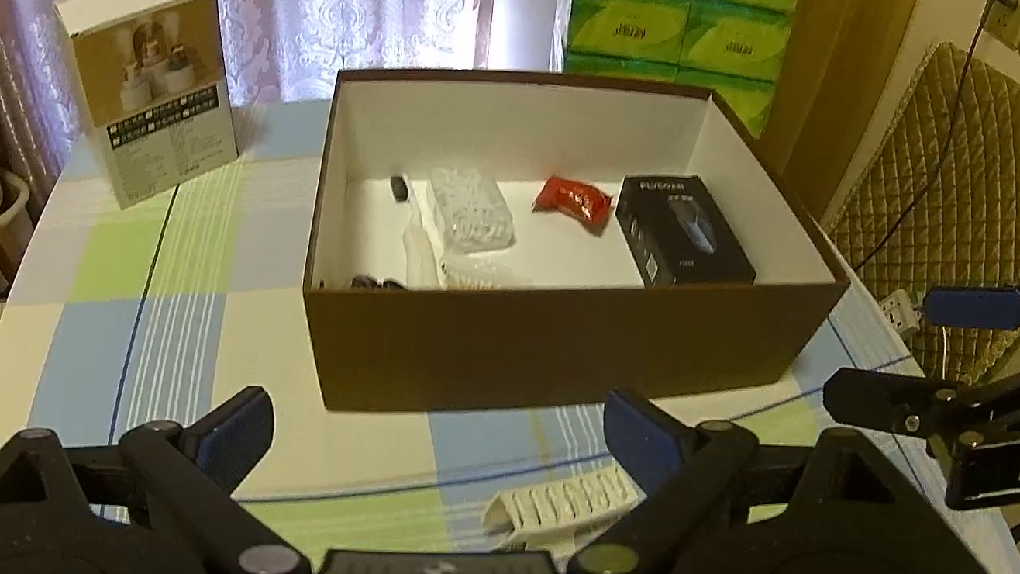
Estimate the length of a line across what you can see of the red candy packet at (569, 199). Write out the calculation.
True span ~ 6.4 cm
Endpoints: (542, 189), (608, 215)
Span in pixels = sqrt((608 - 542)**2 + (215 - 189)**2) = 71 px
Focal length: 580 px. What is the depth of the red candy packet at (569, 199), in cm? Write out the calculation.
Distance from the camera = focal length * true span / span in pixels = 580 * 6.4 / 71 = 52.3 cm
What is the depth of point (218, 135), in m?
0.513
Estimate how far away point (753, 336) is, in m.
0.332
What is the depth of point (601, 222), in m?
0.506
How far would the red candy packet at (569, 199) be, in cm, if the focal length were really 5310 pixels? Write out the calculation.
Distance from the camera = focal length * true span / span in pixels = 5310 * 6.4 / 71 = 478.6 cm
